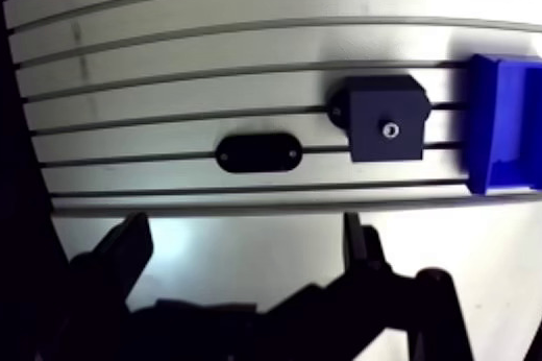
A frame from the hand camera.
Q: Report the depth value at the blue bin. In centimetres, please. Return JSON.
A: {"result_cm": 43.5}
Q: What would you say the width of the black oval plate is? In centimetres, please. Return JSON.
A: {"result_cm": 4.2}
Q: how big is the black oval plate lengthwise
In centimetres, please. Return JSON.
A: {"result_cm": 10.1}
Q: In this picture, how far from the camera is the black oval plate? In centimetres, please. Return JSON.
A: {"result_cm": 45.9}
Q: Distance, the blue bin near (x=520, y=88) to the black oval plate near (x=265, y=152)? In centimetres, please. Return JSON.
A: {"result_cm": 32.0}
